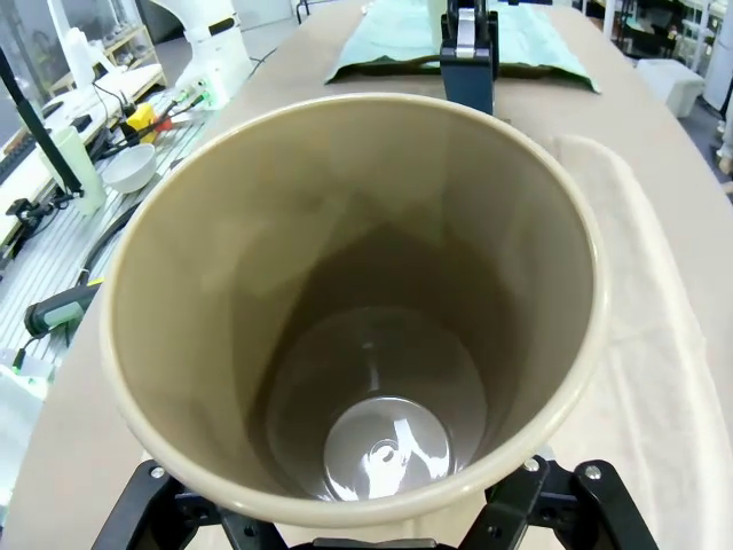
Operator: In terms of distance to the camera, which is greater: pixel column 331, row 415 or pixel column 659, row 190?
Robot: pixel column 659, row 190
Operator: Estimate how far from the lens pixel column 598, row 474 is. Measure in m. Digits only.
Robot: 0.085
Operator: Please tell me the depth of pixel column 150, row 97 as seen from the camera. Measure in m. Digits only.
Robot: 0.961
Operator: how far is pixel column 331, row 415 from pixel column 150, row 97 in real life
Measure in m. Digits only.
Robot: 1.143
